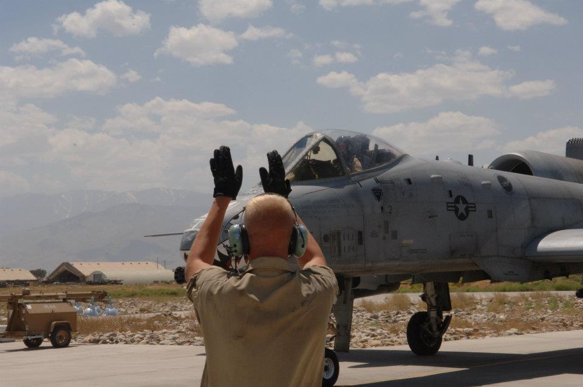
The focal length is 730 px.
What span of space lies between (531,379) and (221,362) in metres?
9.99

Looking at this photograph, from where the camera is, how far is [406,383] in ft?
38.9

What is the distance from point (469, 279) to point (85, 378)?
7637mm

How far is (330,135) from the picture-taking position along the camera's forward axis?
1198 cm

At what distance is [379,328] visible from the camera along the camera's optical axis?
2489 centimetres

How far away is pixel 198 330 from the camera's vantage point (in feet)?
79.0

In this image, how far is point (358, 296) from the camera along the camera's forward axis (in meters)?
15.2

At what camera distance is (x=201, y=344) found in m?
20.5

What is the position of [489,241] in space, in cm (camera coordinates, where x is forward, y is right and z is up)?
(1325, 358, -87)

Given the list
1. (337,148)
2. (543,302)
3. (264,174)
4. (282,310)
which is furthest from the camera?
(543,302)

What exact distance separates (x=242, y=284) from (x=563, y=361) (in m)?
13.1

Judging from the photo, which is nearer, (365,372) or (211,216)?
(211,216)

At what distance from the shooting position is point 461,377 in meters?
12.5

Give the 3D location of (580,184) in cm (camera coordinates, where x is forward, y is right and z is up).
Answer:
(1606, 633, 19)

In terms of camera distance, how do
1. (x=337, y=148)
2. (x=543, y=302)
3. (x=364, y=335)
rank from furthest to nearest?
(x=543, y=302) → (x=364, y=335) → (x=337, y=148)

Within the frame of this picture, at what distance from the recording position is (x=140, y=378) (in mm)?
13047

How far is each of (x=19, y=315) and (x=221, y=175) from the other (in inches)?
765

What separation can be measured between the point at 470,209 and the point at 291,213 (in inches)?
400

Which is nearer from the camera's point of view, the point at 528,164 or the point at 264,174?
the point at 264,174

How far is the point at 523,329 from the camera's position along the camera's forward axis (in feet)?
76.9

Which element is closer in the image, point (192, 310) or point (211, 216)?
point (211, 216)

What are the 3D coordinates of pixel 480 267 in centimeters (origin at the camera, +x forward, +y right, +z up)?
(1335, 343, -135)

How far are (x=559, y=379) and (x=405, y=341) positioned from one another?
27.9ft
